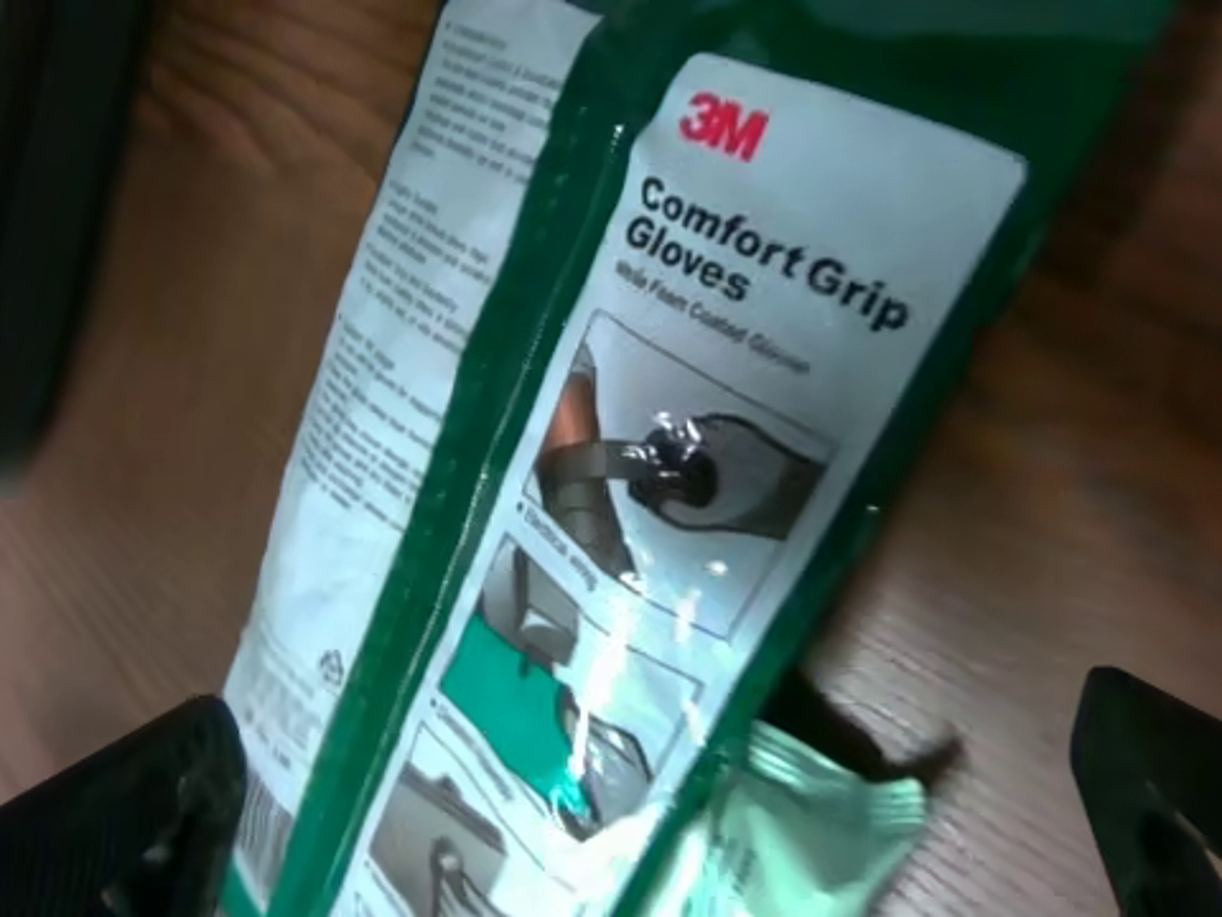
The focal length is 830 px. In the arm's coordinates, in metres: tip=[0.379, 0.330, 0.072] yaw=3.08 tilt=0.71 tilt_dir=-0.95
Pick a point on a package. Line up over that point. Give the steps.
Package: pixel (716, 199)
Spot straight below the gripper: (783, 689)
Error right in the image ~ -0.005 m
Error up in the image ~ 0.081 m
Image right, in the arm's axes = (cos(yaw), sin(yaw)) = (cos(3.08), sin(3.08)) = (-0.998, 0.062)
Image up, in the arm's axes = (-sin(yaw), cos(yaw)) = (-0.062, -0.998)
Move = error right * image right + error up * image up = -0.005 * (-0.998, 0.062) + 0.081 * (-0.062, -0.998) = (0.000, -0.081) m
New position = tip + move = (0.379, 0.330) + (0.000, -0.081) = (0.379, 0.249) m
Length of the move = sqrt(0.000**2 + (-0.081)**2) = 0.081 m
Lined up already (within 0.02 m)? 0.081 >= 0.02, so no
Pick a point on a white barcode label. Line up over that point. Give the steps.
White barcode label: pixel (266, 824)
Spot straight below the gripper: (783, 689)
Error right in the image ~ -0.143 m
Error up in the image ~ -0.049 m
Image right, in the arm's axes = (cos(yaw), sin(yaw)) = (cos(3.08), sin(3.08)) = (-0.998, 0.062)
Image up, in the arm's axes = (-sin(yaw), cos(yaw)) = (-0.062, -0.998)
Move = error right * image right + error up * image up = -0.143 * (-0.998, 0.062) + (-0.049) * (-0.062, -0.998) = (0.146, 0.040) m
New position = tip + move = (0.379, 0.330) + (0.146, 0.040) = (0.525, 0.370) m
Length of the move = sqrt(0.146**2 + 0.040**2) = 0.151 m
Lined up already (within 0.02 m)? 0.151 >= 0.02, so no
